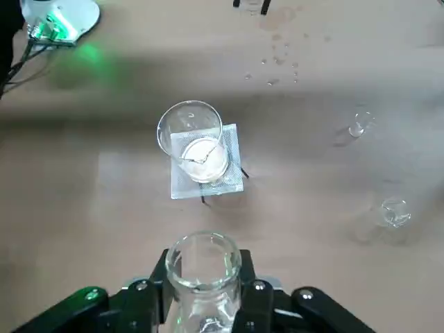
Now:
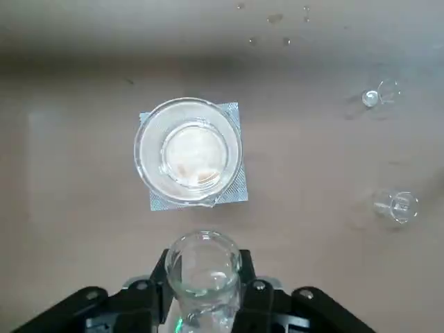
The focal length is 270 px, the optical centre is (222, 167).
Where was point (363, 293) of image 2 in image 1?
[375, 308]
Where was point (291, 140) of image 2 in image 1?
[289, 164]
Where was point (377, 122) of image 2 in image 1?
[363, 147]
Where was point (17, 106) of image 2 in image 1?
[94, 148]
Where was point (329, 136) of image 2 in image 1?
[321, 160]
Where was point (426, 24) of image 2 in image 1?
[391, 76]
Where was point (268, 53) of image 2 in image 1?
[268, 104]
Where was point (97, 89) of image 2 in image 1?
[146, 134]
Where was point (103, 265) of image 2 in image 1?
[135, 267]
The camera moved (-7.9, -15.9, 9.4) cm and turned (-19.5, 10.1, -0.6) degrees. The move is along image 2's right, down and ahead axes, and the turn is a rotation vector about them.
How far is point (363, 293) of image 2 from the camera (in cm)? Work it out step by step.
Same point in image 1: (375, 308)
Lens distortion: small
With the camera's turn undone = (375, 308) rotated by (19.5, -10.1, 0.6) degrees = (305, 200)
Disparity in y = 200 − 293 = -93 px
Pixels from centre = 200 − 167 = 33 px
Depth = (focal length × move down − pixels from centre × move ahead) / disparity = (270 × (-15.9) − 33 × 9.4) / (-93) = (-4293 − 310.2) / (-93) = -4603.2 / (-93) = 49.5 cm
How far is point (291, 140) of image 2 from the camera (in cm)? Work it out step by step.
Same point in image 1: (289, 164)
Lens distortion: small
With the camera's turn undone = (289, 164) rotated by (19.5, -10.1, 0.6) degrees = (243, 70)
Disparity in y = 70 − 140 = -70 px
Pixels from centre = 70 − 167 = -97 px
Depth = (focal length × move down − pixels from centre × move ahead) / disparity = (270 × (-15.9) − (-97) × 9.4) / (-70) = (-4293 − (-911.8)) / (-70) = -3381.2 / (-70) = 48.3 cm
